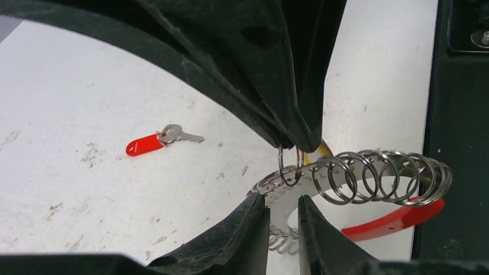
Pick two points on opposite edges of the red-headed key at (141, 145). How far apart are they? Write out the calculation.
Real size ≈ 4.0 cm
Edges: (125, 151), (158, 140)
Size in pixels = √((158 - 125)² + (151 - 140)²) = 35 px
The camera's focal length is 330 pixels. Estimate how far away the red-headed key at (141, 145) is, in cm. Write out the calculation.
Depth = focal length × real size / size in pixels = 330 × 4.0 / 35 = 37.7 cm
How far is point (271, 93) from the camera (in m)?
0.094
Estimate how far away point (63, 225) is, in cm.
32.8
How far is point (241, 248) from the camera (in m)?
0.087
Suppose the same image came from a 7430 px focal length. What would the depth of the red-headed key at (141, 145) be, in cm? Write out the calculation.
Depth = focal length × real size / size in pixels = 7430 × 4.0 / 35 = 849.1 cm
